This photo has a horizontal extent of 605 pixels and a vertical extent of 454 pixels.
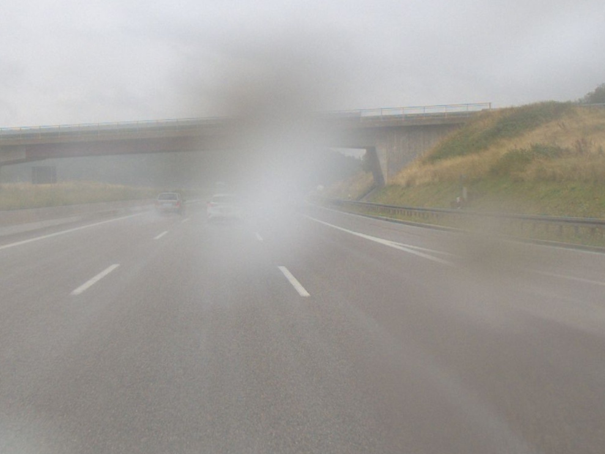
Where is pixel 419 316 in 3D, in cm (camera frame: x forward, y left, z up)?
(1284, -149, -109)

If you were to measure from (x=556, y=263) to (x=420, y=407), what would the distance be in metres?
16.7

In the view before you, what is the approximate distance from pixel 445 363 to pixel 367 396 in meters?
1.80

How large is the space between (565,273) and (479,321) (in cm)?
850

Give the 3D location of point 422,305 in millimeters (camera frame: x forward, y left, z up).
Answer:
(14256, -1699, -1050)

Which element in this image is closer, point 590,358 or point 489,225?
point 590,358

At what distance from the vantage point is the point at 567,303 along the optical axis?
1468 centimetres

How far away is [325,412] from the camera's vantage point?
7.05 metres

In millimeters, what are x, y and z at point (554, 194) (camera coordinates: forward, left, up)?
(46543, -11620, 1426)

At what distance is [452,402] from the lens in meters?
7.48

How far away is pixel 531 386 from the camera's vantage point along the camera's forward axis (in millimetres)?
8238

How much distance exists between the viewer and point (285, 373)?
27.8 ft

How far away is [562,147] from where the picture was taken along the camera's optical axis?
6008 centimetres

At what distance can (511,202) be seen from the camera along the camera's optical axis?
50.7 meters

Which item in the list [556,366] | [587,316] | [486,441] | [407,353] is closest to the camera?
[486,441]

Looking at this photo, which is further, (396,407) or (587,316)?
(587,316)

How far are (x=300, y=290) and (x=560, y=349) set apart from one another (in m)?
6.34

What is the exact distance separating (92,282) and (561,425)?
11.2 m

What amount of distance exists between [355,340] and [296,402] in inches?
129

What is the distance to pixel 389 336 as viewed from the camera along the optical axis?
35.8 ft

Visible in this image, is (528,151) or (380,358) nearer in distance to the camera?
(380,358)

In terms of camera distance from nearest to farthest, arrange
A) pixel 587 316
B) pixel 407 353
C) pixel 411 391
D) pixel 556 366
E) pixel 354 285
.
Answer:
pixel 411 391
pixel 556 366
pixel 407 353
pixel 587 316
pixel 354 285

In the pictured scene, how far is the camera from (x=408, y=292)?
15847 mm
